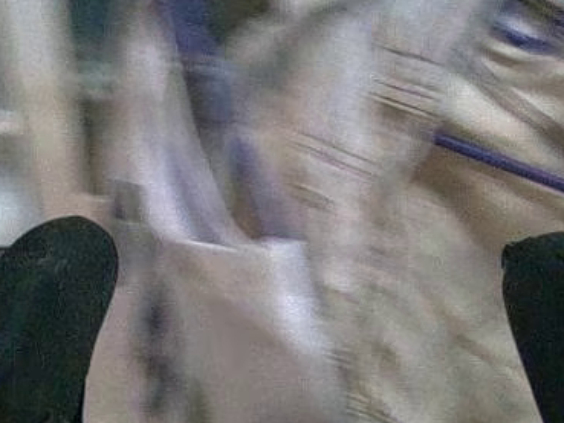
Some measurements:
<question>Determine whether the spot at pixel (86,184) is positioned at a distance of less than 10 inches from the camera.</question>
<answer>nope</answer>
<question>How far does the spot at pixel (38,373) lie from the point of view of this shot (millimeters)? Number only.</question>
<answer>70</answer>
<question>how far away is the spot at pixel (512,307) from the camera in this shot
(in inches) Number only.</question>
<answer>4.0</answer>
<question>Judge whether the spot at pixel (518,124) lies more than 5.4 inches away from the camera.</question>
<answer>yep</answer>
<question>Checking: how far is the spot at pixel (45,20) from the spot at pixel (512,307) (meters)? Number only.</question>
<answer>0.578</answer>
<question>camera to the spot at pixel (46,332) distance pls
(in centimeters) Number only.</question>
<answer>7.2</answer>
